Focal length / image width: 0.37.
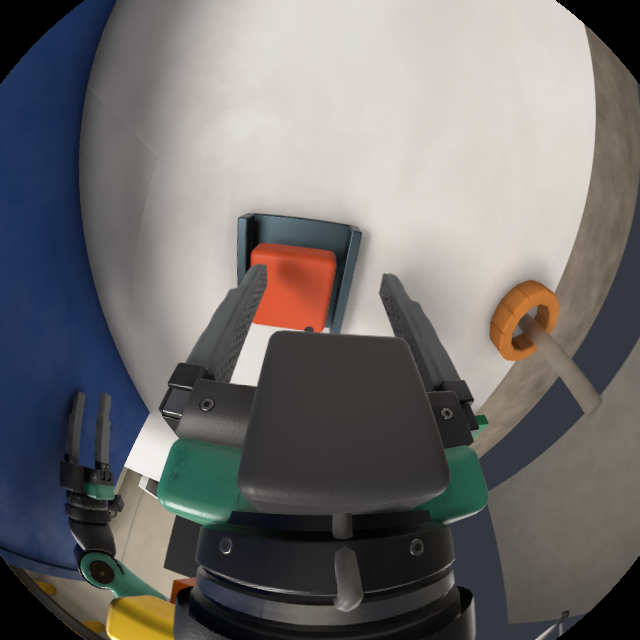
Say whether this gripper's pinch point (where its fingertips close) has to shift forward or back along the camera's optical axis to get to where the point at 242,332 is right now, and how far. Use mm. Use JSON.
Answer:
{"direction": "back", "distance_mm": 52}

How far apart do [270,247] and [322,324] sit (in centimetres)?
8.4

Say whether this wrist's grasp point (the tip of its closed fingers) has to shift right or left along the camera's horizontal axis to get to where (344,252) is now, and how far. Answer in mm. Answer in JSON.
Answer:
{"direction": "right", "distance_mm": 20}

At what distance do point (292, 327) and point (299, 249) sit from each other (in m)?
0.07

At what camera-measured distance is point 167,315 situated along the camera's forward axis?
279 millimetres

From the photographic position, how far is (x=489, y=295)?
250 millimetres

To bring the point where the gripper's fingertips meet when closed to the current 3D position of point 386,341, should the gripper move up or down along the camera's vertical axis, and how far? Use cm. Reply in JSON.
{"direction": "down", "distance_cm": 3.4}

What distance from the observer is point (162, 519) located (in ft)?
8.04

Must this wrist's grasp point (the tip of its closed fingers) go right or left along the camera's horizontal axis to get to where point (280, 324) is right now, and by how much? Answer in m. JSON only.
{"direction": "left", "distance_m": 0.040}

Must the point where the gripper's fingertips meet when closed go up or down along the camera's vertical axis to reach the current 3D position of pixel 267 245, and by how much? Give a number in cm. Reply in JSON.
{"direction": "up", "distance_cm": 3.5}

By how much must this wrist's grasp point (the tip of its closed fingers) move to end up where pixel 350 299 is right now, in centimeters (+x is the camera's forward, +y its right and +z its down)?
(9.5, 3.0, 0.7)

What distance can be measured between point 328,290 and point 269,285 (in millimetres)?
50

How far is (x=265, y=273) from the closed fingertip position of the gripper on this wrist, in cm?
4.1

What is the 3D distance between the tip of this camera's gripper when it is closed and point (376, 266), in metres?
0.10

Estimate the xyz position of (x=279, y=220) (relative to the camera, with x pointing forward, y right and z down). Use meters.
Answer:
(0.210, -0.038, -0.094)

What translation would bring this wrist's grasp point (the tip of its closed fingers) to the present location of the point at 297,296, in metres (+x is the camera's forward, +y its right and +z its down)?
(0.038, -0.023, 0.009)

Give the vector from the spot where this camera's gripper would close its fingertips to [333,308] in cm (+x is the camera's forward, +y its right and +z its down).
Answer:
(9.1, 1.1, 1.7)

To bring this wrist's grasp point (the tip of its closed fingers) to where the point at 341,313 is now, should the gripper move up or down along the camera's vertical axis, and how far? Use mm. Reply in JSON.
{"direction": "down", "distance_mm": 23}

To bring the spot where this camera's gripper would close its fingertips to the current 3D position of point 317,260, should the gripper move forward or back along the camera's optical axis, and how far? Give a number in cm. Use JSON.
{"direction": "forward", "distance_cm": 2.1}

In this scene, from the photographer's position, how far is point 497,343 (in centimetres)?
25.9
